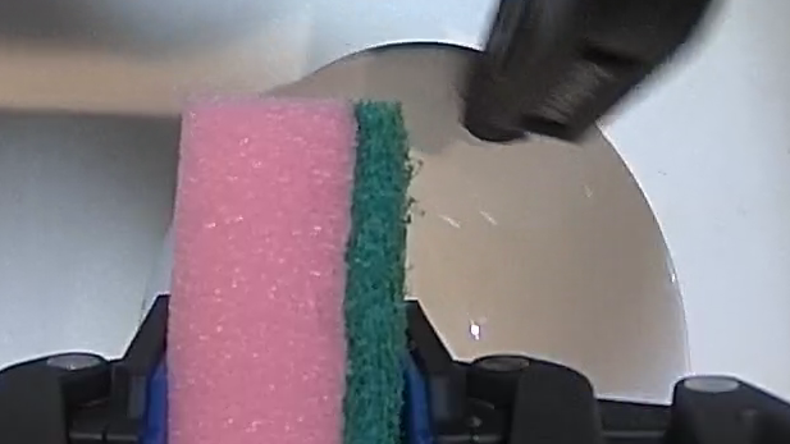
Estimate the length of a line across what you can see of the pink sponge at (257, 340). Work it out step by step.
Physical span ~ 2.1 cm
Endpoints: (169, 336), (345, 344)
Span in the image = sqrt((345 - 169)**2 + (344 - 336)**2) = 176 px
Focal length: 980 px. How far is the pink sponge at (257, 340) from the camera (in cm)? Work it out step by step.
Depth = focal length * physical span / span in the image = 980 * 2.1 / 176 = 11.7 cm
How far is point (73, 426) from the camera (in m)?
0.095
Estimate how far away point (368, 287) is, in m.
0.118
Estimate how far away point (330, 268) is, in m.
0.119
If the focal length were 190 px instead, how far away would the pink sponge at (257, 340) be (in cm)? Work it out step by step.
Depth = focal length * physical span / span in the image = 190 * 2.1 / 176 = 2.3 cm
